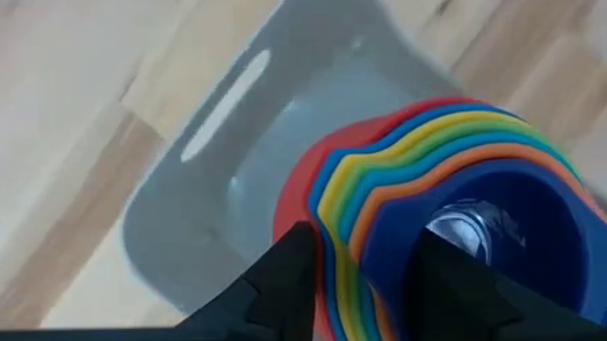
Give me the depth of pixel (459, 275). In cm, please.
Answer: Approx. 7.5 centimeters.
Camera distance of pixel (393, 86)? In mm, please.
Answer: Approx. 241 millimeters.
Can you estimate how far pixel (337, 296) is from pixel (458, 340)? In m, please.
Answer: Approx. 0.031 meters.
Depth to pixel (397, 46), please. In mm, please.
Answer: Approx. 241 millimeters.
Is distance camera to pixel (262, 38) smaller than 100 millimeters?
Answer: Nope.
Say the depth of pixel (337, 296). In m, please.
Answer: Approx. 0.096 meters.
